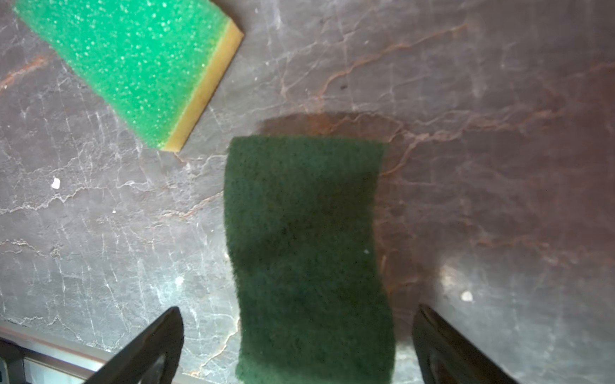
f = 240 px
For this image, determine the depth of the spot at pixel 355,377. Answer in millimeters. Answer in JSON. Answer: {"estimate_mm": 102}
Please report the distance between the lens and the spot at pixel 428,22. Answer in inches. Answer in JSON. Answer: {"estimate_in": 4}
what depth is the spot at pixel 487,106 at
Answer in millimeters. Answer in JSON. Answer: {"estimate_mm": 100}
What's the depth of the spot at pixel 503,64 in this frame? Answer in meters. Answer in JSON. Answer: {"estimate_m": 0.10}
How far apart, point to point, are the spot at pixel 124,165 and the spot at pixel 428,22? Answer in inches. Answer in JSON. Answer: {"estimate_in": 7}
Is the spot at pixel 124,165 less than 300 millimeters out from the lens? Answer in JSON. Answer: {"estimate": true}
